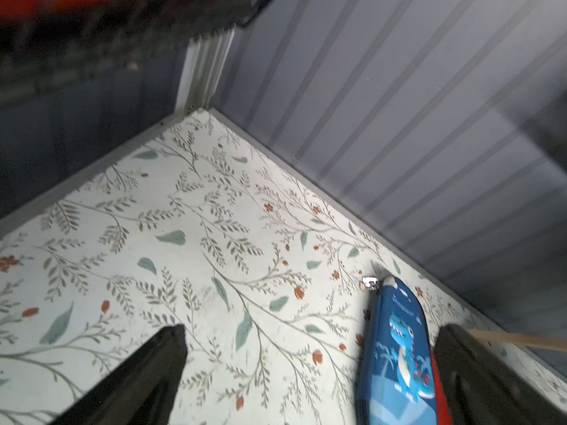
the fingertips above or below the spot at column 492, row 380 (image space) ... above
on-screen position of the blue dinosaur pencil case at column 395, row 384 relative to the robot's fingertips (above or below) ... below
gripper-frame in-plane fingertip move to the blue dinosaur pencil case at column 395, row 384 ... right: 107 millimeters; down: 254 millimeters
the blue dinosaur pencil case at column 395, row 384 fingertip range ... 302 millimeters
